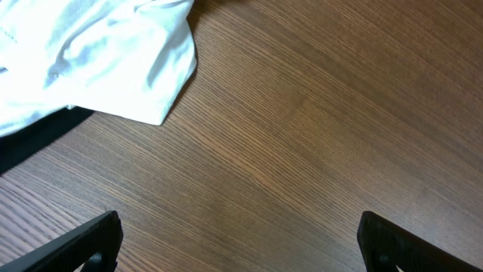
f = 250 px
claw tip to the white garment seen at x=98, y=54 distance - 7.0 in
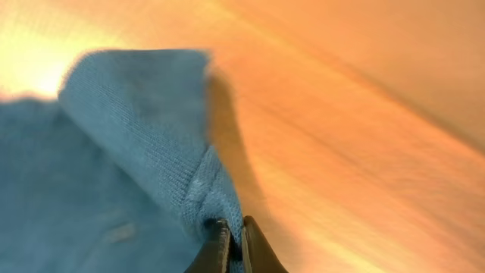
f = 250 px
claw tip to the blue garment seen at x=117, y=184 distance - 5.5 in
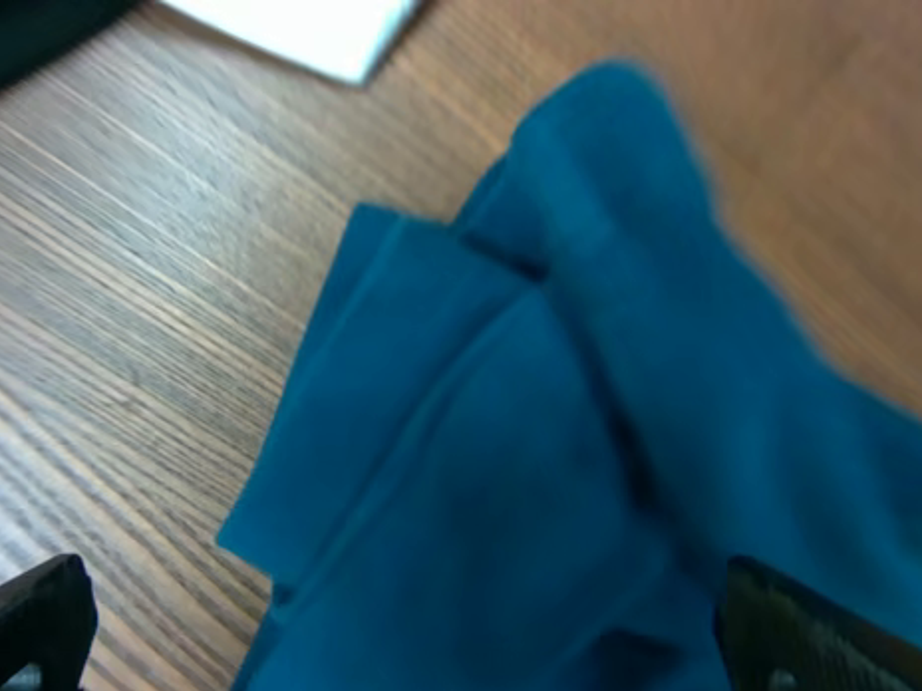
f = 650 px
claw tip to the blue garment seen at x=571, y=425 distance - 3.5 in
